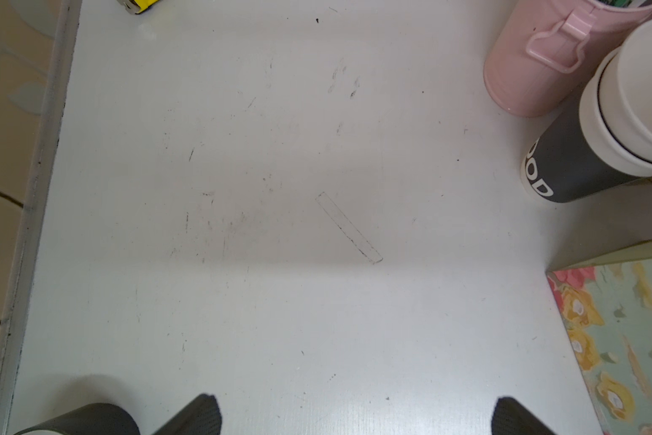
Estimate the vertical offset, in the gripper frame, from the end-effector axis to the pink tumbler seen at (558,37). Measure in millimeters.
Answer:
129 up
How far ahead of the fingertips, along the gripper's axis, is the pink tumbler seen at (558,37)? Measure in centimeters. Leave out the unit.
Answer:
20.5
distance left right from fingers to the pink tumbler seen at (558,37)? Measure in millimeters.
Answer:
158 to the right
